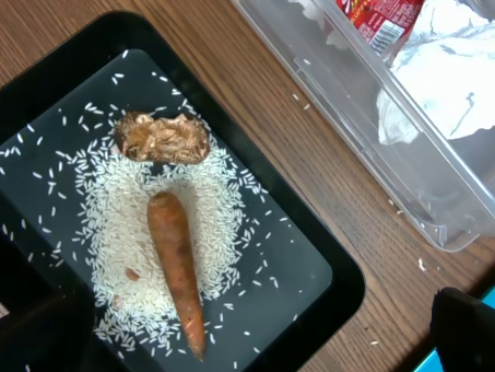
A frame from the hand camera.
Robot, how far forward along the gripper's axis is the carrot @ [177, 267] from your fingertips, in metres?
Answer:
Approximately 0.122 m.
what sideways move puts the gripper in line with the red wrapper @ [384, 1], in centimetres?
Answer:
9.5 cm to the right.
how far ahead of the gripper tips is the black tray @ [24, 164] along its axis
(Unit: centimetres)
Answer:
Approximately 16.5 cm.
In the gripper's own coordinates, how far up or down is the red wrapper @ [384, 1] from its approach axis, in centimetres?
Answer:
7.4 cm up.
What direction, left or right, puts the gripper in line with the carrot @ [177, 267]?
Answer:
Left.
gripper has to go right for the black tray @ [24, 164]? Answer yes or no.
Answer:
No.
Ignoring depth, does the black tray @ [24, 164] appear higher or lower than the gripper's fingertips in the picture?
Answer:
Higher.
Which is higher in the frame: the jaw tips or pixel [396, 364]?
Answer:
The jaw tips.
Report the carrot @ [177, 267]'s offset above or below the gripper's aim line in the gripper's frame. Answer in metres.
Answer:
0.092 m down.
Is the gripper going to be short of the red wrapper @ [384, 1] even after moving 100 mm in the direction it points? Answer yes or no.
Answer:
Yes.
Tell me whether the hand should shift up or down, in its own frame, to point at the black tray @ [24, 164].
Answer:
Down.
